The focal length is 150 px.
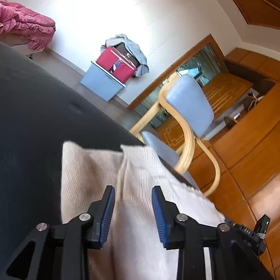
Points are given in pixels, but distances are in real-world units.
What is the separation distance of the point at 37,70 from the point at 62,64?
200.9 cm

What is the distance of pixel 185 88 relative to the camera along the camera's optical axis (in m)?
0.71

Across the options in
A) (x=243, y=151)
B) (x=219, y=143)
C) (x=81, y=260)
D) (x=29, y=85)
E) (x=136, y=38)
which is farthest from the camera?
(x=136, y=38)

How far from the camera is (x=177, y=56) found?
2073 mm

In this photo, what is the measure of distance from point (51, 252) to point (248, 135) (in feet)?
5.56

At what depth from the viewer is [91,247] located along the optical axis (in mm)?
60

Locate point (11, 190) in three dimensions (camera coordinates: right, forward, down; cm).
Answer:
(-9.9, 7.3, 3.6)

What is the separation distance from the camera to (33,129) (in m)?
0.13

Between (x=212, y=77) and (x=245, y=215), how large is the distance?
2.58 m

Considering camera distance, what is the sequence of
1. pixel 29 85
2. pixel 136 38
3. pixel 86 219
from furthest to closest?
1. pixel 136 38
2. pixel 29 85
3. pixel 86 219

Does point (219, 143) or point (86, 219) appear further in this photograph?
point (219, 143)

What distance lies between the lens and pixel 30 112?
13.9 centimetres

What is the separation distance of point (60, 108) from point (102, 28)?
218.1cm

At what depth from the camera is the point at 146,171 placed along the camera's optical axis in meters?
0.21

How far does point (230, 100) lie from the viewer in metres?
1.91

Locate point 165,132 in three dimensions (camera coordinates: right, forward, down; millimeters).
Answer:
(484, 2702, -140)

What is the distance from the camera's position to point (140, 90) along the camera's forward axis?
7.709 ft

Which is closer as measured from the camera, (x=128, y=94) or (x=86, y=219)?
(x=86, y=219)

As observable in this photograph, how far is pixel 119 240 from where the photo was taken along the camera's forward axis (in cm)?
11.2

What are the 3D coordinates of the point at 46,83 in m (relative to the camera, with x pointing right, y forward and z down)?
(-0.165, 0.206, -0.106)

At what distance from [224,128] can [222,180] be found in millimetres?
1039

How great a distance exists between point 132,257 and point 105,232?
67 mm

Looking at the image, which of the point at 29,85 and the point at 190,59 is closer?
the point at 29,85
